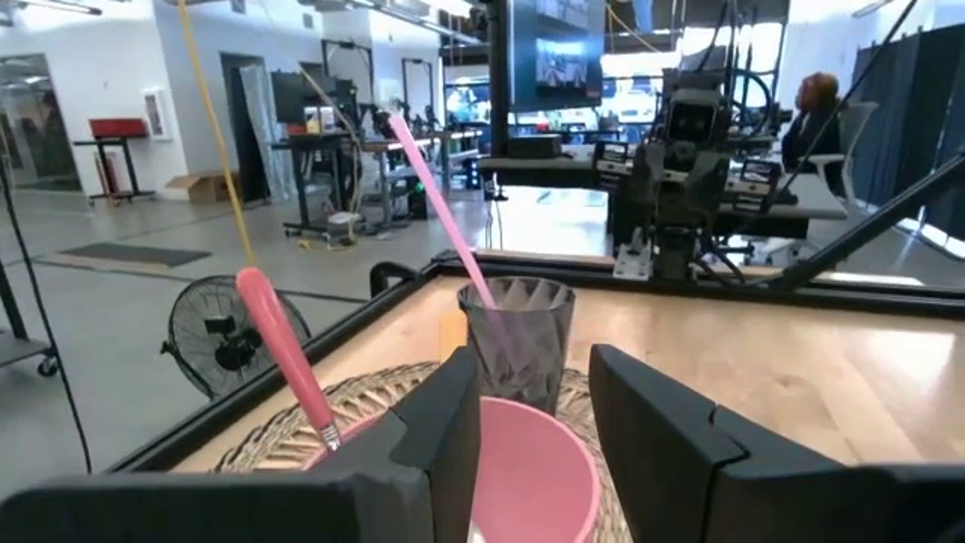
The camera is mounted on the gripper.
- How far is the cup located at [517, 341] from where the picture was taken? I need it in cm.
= 34.2
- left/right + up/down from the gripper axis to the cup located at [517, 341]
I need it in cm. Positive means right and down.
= 1.1, 10.5
